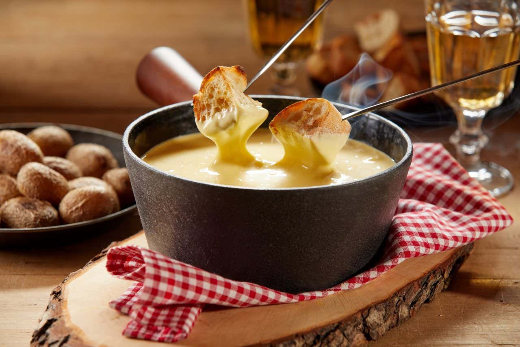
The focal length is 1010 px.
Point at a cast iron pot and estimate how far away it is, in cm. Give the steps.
Position in the image: (267, 216)
Edges: (135, 197), (389, 220)
Size in the image = sqrt((389 - 135)^2 + (220 - 197)^2) = 255 px
Real size ≈ 15.7 cm
Depth = focal length * real size / size in the image = 1010 * 15.7 / 255 = 62.2 cm
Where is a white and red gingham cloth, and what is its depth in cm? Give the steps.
Position in the image: (409, 234)
Edges: (116, 309), (490, 196)
Size in the image = sqrt((490 - 116)^2 + (309 - 196)^2) = 391 px
Real size ≈ 25.6 cm
Depth = focal length * real size / size in the image = 1010 * 25.6 / 391 = 66.1 cm
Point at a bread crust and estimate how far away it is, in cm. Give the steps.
Position in the image: (310, 118)
Edges: (273, 118), (349, 123)
Size in the image = sqrt((349 - 273)^2 + (123 - 118)^2) = 76 px
Real size ≈ 4.9 cm
Depth = focal length * real size / size in the image = 1010 * 4.9 / 76 = 65.1 cm
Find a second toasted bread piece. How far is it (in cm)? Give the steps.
Position in the image: (228, 112)
Edges: (218, 66), (237, 161)
Size in the image = sqrt((237 - 218)^2 + (161 - 66)^2) = 97 px
Real size ≈ 6.3 cm
Depth = focal length * real size / size in the image = 1010 * 6.3 / 97 = 65.6 cm
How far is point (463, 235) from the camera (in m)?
0.698
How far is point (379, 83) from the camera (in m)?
1.020
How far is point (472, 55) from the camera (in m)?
0.856
